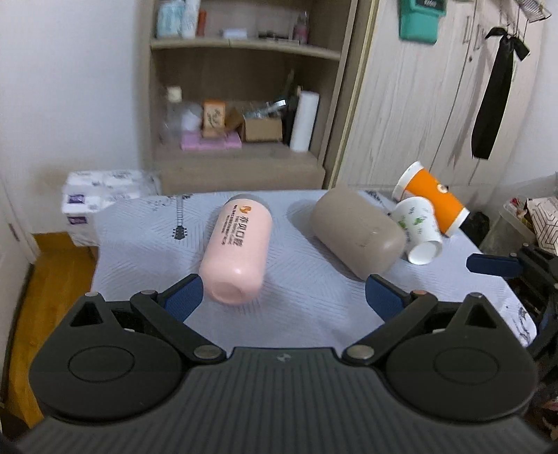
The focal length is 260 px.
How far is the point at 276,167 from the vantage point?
68.2cm

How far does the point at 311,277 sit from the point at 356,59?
0.54m

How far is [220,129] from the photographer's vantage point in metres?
0.74

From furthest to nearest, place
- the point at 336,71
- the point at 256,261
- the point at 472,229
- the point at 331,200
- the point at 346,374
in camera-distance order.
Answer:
the point at 472,229
the point at 336,71
the point at 331,200
the point at 256,261
the point at 346,374

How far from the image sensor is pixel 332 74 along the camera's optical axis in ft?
2.00

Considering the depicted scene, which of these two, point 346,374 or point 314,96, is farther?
point 314,96

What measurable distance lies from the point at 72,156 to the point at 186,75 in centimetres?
58.9

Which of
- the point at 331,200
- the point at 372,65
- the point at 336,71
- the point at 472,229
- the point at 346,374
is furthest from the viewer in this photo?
the point at 472,229

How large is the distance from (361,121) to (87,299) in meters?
0.68

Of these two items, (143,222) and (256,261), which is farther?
(143,222)

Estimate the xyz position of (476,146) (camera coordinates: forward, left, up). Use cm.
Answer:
(67.5, -66.0, 23.7)

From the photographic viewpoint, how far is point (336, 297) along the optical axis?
0.886ft

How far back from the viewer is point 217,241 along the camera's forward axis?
23.4cm

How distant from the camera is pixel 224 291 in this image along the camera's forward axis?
0.22 metres

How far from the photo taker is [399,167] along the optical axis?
30.07 inches

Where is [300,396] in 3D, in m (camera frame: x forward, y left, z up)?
(0.046, -0.004, -0.038)

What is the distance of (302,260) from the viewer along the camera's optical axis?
12.13 inches

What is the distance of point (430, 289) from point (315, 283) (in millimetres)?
161

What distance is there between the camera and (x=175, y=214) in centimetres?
33.5

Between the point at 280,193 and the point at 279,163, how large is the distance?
0.30 metres

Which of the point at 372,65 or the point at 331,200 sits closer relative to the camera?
the point at 331,200

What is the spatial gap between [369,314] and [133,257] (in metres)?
0.27

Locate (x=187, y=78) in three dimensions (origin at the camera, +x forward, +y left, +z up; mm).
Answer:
(712, 304, 445)
